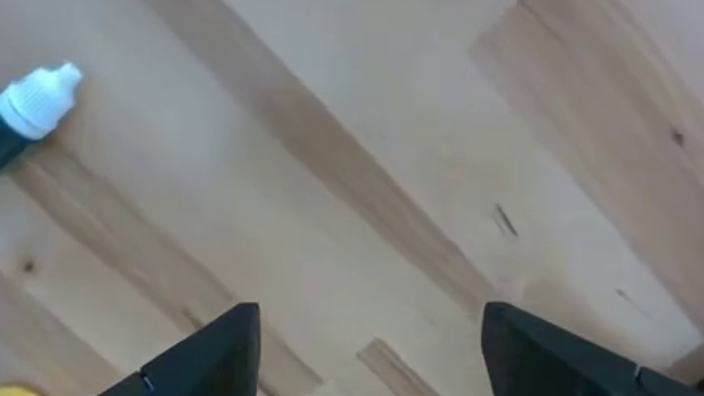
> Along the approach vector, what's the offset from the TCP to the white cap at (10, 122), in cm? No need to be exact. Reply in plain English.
Along the gripper's pointing direction, the white cap at (10, 122) lies ahead of the fingertips by 7cm.
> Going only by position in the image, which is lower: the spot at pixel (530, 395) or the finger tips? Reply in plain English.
In the image, the spot at pixel (530, 395) appears lower than the finger tips.
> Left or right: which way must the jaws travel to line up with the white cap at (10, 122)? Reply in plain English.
Horizontally, the white cap at (10, 122) is offset from the gripper to the left.
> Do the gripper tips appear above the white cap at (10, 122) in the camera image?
No.
